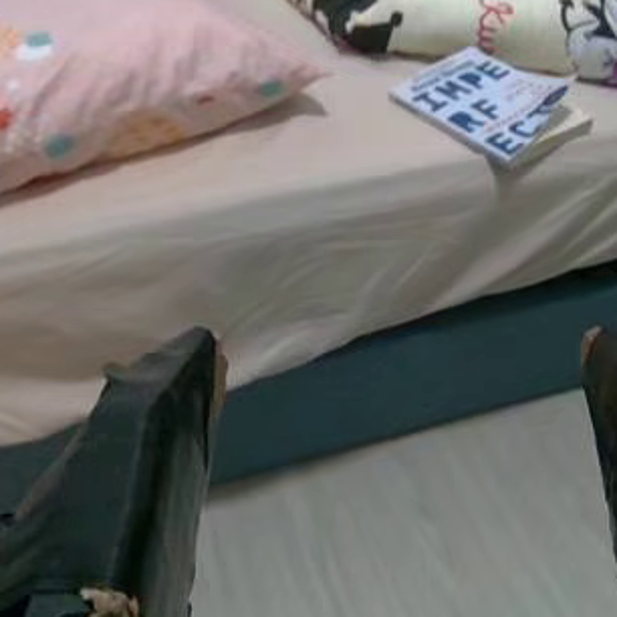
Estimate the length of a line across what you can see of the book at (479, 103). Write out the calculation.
True span ≈ 21.5 cm
Endpoints: (409, 80), (574, 134)
Span in the image = √((574 − 409)² + (134 − 80)²) = 174 px
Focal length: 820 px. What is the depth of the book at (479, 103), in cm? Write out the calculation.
Depth = focal length × true span ÷ span in the image = 820 × 21.5 ÷ 174 = 101.3 cm
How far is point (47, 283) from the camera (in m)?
0.81
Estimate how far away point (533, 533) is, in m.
1.04
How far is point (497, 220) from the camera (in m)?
0.94
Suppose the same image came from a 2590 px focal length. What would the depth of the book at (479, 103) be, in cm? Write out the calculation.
Depth = focal length × true span ÷ span in the image = 2590 × 21.5 ÷ 174 = 320.0 cm
